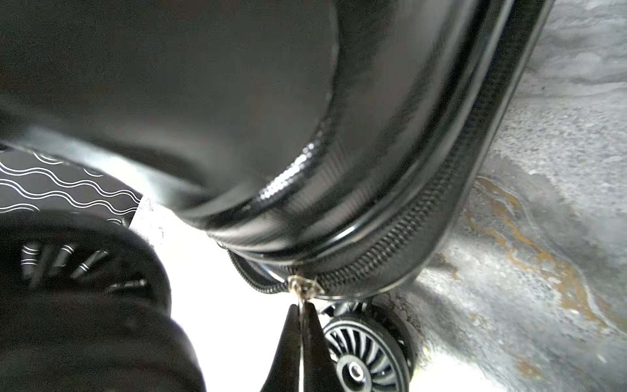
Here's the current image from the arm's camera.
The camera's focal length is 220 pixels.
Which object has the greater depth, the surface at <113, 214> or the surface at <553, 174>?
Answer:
The surface at <113, 214>
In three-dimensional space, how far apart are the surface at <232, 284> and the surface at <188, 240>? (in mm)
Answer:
140 mm
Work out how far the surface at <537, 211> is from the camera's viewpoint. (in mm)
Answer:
122 mm
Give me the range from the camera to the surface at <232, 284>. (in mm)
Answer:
261 mm
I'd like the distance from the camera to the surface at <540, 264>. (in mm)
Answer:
116 mm
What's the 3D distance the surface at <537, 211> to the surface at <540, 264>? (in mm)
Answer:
27 mm
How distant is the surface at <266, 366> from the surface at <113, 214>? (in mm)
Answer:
646 mm
